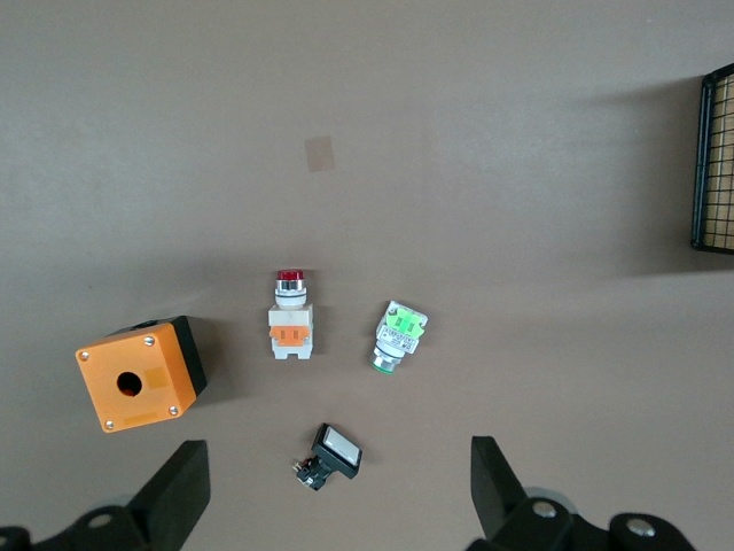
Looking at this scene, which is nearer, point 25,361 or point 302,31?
point 302,31

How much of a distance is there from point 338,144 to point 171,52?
0.166 metres

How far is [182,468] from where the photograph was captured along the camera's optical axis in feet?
0.425

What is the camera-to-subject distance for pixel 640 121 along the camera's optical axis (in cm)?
40.1

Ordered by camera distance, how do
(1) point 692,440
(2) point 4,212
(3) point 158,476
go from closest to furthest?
(3) point 158,476, (2) point 4,212, (1) point 692,440

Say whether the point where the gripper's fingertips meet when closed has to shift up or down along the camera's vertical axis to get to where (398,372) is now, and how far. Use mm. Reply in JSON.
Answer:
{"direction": "down", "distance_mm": 29}

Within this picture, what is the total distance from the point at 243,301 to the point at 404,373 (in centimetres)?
17.2

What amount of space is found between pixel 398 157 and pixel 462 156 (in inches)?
2.31

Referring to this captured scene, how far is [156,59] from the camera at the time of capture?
15.25 inches

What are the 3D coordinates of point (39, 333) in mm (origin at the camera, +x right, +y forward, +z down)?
(-323, 429, 51)

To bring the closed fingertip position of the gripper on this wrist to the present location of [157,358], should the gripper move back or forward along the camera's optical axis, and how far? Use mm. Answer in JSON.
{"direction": "forward", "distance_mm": 206}

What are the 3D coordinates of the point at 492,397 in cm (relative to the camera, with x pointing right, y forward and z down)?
(12.3, 44.6, 11.8)

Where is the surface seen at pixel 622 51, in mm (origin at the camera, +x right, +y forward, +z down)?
(223, 390, -203)

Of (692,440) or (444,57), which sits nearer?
(444,57)

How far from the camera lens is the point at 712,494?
46.7cm

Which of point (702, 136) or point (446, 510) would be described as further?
point (446, 510)

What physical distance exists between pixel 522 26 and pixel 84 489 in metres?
0.621

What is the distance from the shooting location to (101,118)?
15.57 inches

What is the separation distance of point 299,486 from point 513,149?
395 millimetres

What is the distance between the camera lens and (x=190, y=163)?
1.324ft

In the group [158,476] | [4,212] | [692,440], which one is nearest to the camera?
[158,476]

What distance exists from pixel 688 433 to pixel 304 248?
435mm

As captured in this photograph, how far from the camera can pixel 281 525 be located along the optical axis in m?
0.469

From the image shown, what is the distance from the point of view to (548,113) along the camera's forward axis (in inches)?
15.71

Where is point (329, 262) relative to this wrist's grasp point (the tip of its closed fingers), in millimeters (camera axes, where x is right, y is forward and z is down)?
(-28, 257, -80)

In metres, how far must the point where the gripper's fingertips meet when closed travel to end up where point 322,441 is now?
0.279

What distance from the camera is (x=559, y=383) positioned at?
0.444 metres
